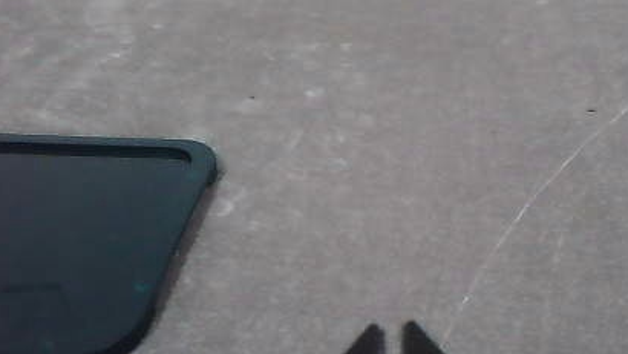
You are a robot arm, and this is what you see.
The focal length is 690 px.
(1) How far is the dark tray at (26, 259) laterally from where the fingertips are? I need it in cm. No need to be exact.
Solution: The lateral offset of the dark tray at (26, 259) from the gripper fingertips is 16 centimetres left.
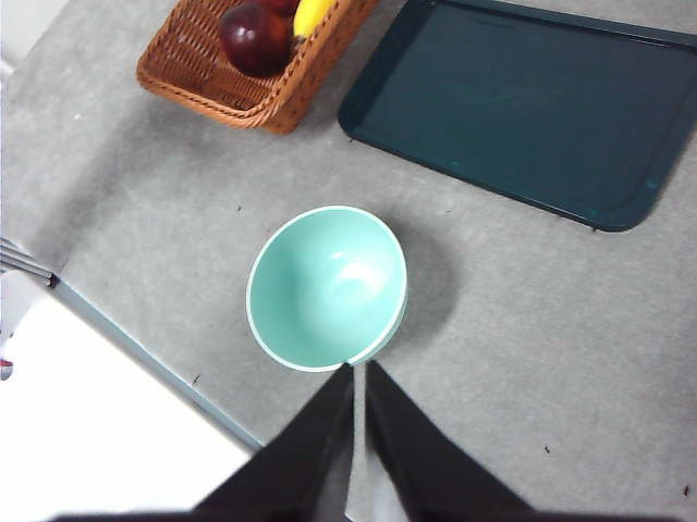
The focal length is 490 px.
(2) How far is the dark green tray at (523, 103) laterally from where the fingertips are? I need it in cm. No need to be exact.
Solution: The lateral offset of the dark green tray at (523, 103) from the gripper fingertips is 13 centimetres right.
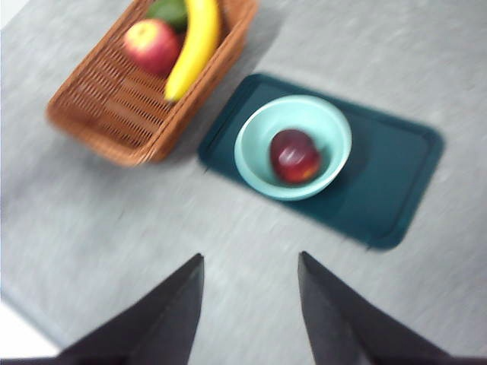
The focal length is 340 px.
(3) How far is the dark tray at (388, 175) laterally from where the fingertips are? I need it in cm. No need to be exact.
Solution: The lateral offset of the dark tray at (388, 175) from the gripper fingertips is 16 centimetres right.
